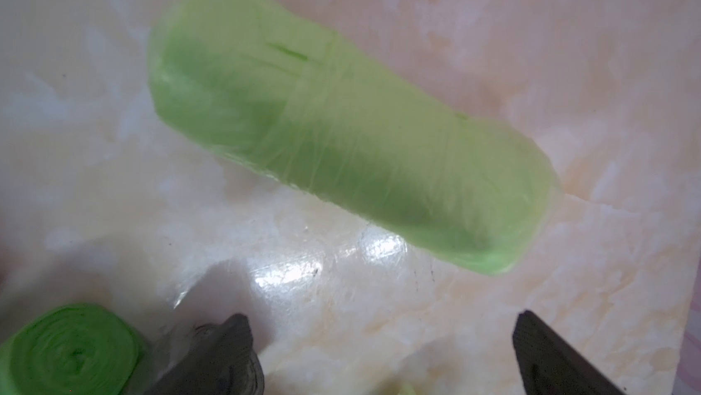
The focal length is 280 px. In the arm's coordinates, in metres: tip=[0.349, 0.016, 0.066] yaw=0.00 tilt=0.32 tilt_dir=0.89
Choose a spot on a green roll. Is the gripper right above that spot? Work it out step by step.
Green roll: pixel (59, 371)
Spot straight below the gripper: (358, 248)
Error right in the image ≈ -0.113 m
Error up in the image ≈ -0.018 m
Image right, in the arm's axes = (cos(yaw), sin(yaw)) = (cos(0.00), sin(0.00)) = (1.000, 0.000)
Image up, in the arm's axes = (-sin(yaw), cos(yaw)) = (0.000, 1.000)
Move = error right × image right + error up × image up = -0.113 × (1.000, 0.000) + (-0.018) × (0.000, 1.000) = (-0.113, -0.018) m
Goal = tip + move = (0.349, 0.016) + (-0.113, -0.018) = (0.236, -0.002) m
Length of the move = √((-0.113)² + (-0.018)²) = 0.114 m
Lined up (within 0.02 m)? 0.114 ≥ 0.02, so no
